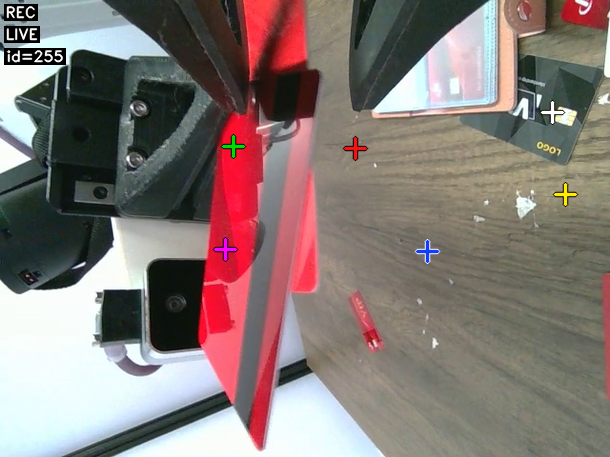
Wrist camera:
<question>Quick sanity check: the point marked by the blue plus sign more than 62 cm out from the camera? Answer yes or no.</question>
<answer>no</answer>
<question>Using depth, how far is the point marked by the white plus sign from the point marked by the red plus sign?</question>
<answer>Best guess: 23.3 cm.</answer>
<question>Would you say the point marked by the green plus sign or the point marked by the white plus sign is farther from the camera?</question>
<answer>I think the point marked by the white plus sign.</answer>
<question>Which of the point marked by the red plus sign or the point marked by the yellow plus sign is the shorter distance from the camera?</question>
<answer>The point marked by the yellow plus sign.</answer>
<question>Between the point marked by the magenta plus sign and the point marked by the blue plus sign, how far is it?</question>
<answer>Roughly 29.2 cm.</answer>
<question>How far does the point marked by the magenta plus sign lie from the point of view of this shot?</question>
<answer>The point marked by the magenta plus sign sits about 10.4 cm away.</answer>
